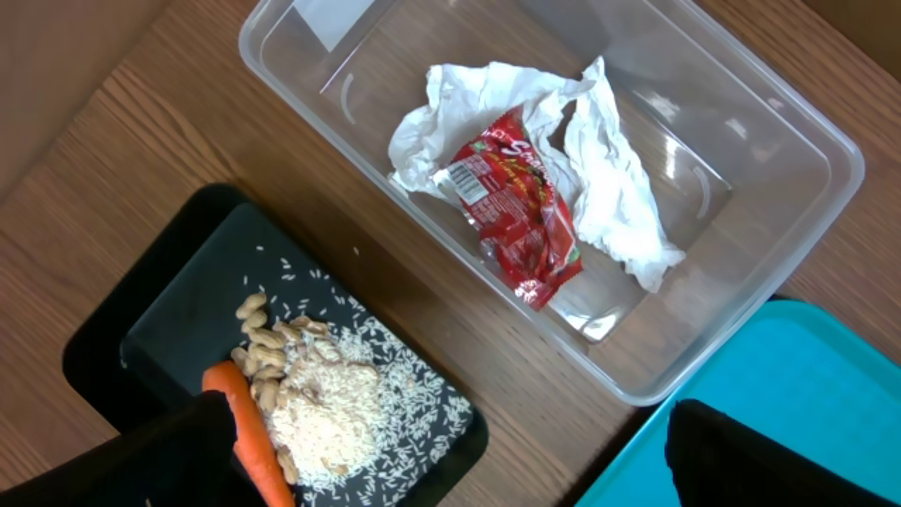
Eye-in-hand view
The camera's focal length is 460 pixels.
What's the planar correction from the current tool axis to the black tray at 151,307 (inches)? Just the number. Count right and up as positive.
[-9.3, -4.8]

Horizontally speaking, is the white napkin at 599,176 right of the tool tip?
yep

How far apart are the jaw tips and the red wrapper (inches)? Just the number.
8.7

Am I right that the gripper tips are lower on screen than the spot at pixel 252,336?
yep

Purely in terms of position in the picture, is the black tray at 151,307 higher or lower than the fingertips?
higher

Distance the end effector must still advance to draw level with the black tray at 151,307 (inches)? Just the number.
9.1

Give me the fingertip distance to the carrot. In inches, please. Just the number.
11.6

